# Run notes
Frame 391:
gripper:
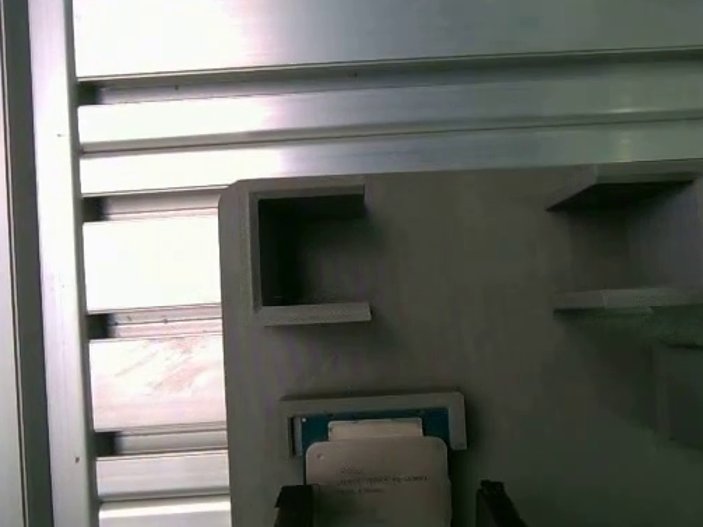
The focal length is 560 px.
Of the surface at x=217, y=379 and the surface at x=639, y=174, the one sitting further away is the surface at x=217, y=379.
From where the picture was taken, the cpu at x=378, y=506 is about 6.3 in away.
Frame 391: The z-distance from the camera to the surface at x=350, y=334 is 7.1 in.
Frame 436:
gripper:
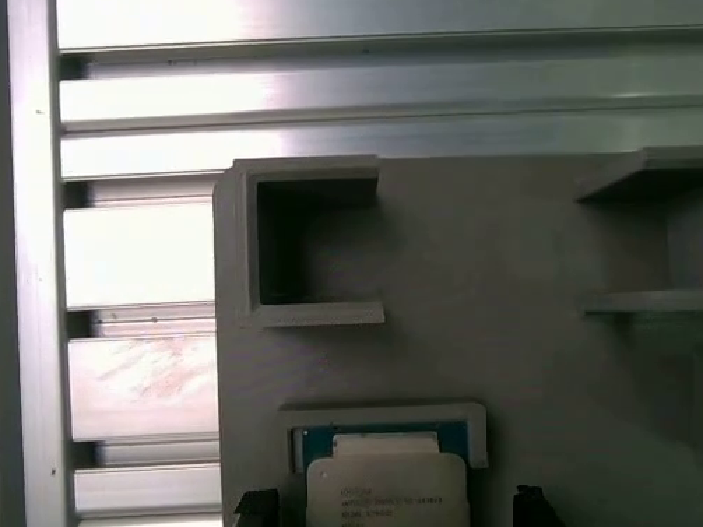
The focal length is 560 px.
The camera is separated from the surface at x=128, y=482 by 6.5 in.
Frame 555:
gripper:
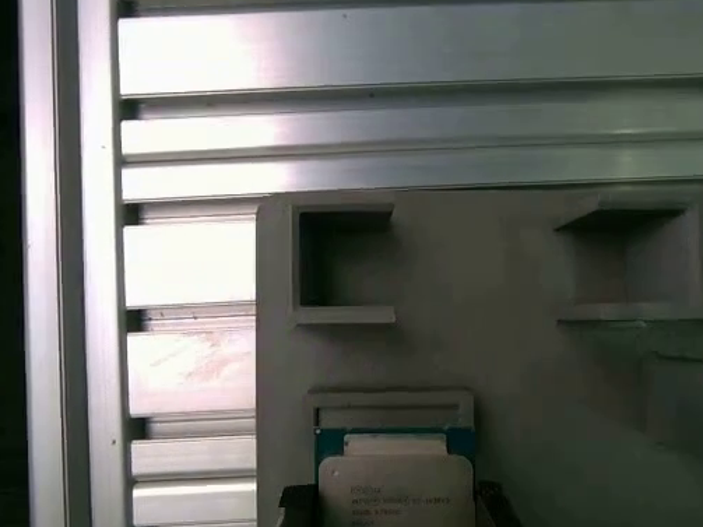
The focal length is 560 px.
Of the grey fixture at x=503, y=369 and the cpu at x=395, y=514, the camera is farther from the grey fixture.
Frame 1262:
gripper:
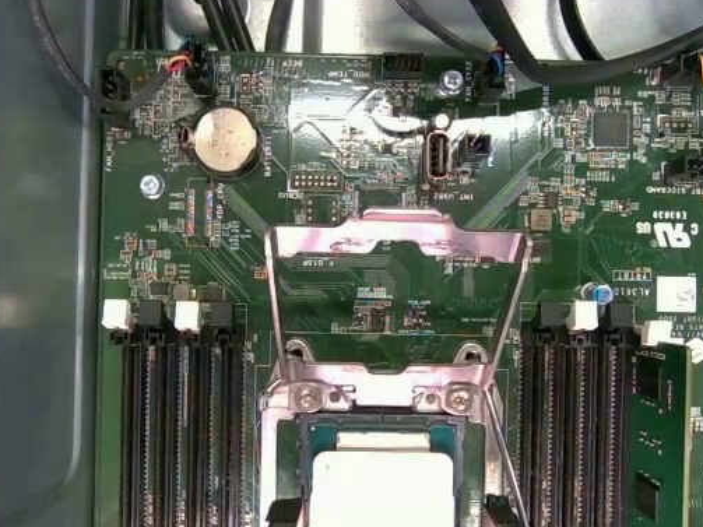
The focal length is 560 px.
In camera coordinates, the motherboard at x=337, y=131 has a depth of 7.0 in.
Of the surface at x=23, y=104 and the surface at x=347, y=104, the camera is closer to the surface at x=23, y=104.
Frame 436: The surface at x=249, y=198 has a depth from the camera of 4.9 in.
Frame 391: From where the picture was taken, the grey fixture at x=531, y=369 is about 7.1 in away.
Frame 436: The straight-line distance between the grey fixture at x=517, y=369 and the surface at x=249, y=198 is 3.7 in.
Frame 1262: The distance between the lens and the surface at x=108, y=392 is 6.7 in.
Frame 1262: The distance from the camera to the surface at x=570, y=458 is 6.7 in.
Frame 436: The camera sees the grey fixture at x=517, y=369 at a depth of 6.4 in.
